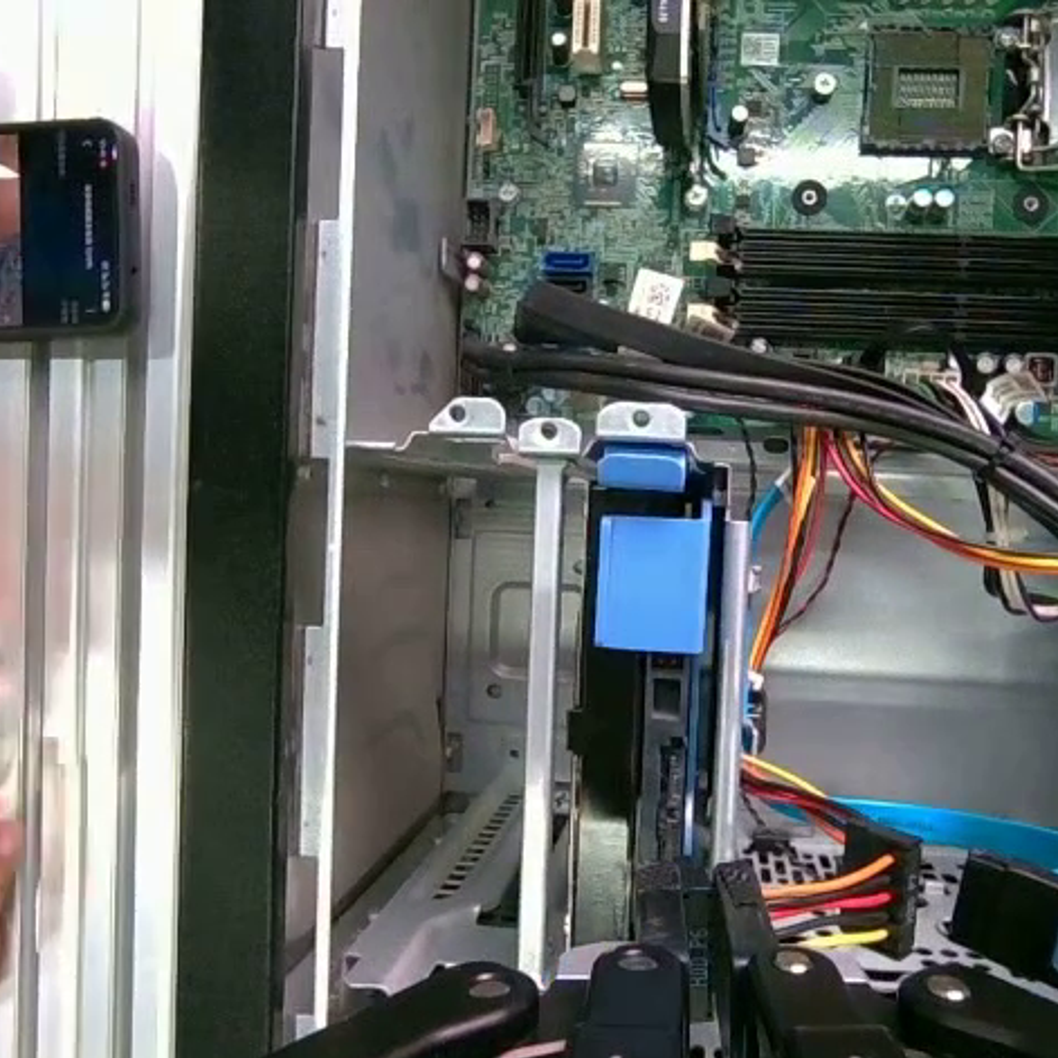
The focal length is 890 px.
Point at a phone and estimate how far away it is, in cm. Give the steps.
Pixel: (32, 219)
Edges: (32, 124), (32, 338)
Span in the image = 338 − 124 = 214 px
Actual span ≈ 7.9 cm
Distance from the camera = focal length × actual span / span in the image = 890 × 7.9 / 214 = 32.9 cm
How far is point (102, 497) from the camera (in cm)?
34.7
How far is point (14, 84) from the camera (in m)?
0.341
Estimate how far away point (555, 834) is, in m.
0.181
